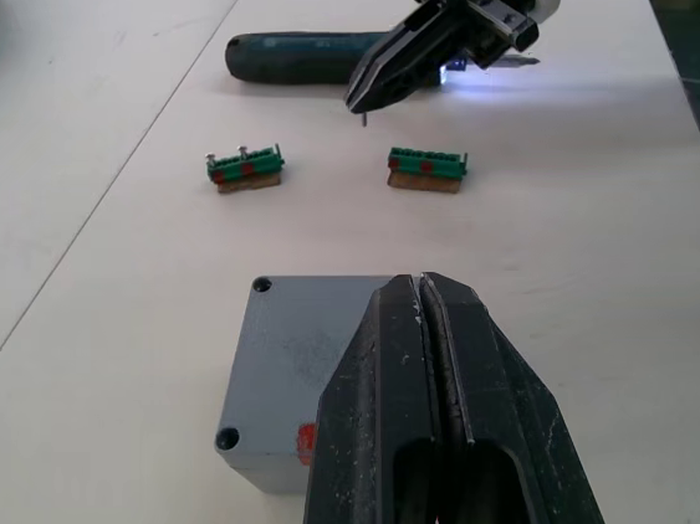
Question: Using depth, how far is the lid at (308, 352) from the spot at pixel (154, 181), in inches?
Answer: 8.5 in

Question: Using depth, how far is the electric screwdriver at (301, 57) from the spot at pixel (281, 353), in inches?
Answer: 10.3 in

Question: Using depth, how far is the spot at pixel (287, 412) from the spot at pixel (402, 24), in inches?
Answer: 8.6 in

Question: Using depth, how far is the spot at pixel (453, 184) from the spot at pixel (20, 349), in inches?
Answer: 10.0 in

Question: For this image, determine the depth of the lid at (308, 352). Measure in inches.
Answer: 7.0 in

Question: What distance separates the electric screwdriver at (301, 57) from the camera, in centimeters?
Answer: 36.1 cm

